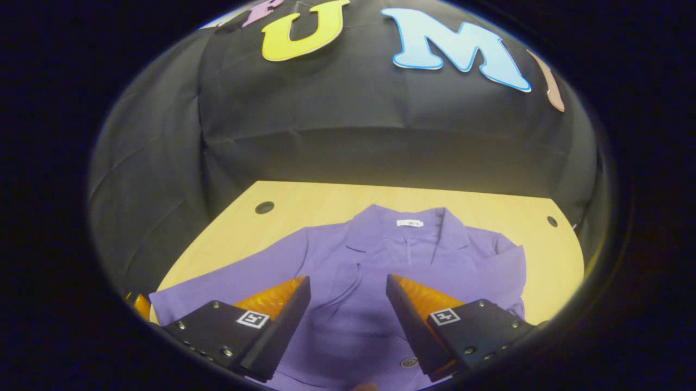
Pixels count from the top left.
<question>How far back from the lens is the pale table @ (326, 198), in cm? Answer in JSON.</question>
<answer>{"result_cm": 45.6}</answer>
<question>How far back from the lens is point (421, 292), in cm? Answer in JSON.</question>
<answer>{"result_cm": 10.4}</answer>
<question>How far back from the lens is point (448, 173), in cm? Answer in JSON.</question>
<answer>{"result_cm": 40.5}</answer>
<question>How far back from the lens is point (378, 147), in cm? Answer in JSON.</question>
<answer>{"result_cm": 41.8}</answer>
<question>How far back from the lens is point (399, 96), in cm? Answer in JSON.</question>
<answer>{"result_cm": 32.3}</answer>
<question>How far back from the lens is point (479, 111), in cm? Answer in JSON.</question>
<answer>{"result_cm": 27.2}</answer>
<question>Verify: point (283, 134) has smaller depth from the camera than point (347, 298). Answer in JSON.</question>
<answer>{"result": false}</answer>
